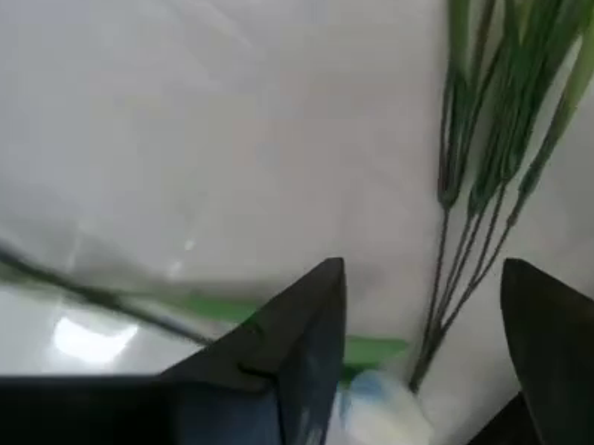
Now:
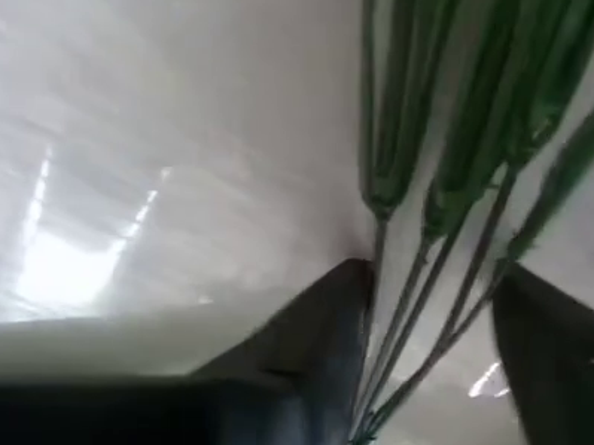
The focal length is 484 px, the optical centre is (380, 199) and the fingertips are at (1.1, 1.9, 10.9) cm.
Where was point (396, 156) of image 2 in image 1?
[451, 183]
